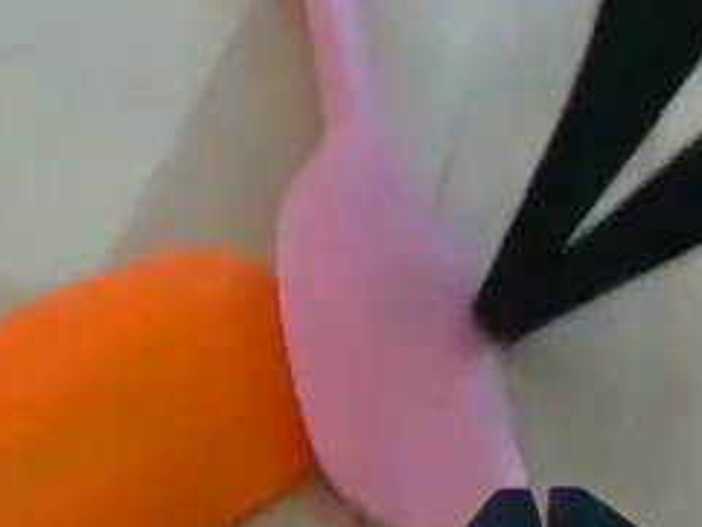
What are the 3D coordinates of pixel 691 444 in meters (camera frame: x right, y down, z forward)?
(0.058, 0.030, 0.152)

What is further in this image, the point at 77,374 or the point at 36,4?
the point at 36,4

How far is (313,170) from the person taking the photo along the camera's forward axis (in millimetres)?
160

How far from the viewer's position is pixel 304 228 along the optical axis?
15.0cm

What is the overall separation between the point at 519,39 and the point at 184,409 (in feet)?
0.385

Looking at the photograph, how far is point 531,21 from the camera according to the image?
208mm

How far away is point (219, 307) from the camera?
0.135 m

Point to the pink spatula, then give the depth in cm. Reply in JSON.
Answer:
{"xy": [383, 359], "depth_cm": 14.0}

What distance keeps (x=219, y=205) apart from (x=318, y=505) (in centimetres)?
5.0

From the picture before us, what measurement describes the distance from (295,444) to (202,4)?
0.285 feet

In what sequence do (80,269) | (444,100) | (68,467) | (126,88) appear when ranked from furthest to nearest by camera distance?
(444,100) > (126,88) > (80,269) > (68,467)

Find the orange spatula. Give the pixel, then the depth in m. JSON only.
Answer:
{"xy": [21, 490], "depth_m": 0.111}

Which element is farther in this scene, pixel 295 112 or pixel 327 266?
pixel 295 112

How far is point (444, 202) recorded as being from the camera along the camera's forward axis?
16.6cm

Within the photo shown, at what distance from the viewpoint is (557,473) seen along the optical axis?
14.0 cm

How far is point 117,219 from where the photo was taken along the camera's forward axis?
0.468 feet

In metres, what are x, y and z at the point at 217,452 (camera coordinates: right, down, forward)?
(-0.017, 0.025, 0.122)

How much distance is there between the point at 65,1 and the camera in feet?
0.543

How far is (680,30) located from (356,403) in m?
0.066
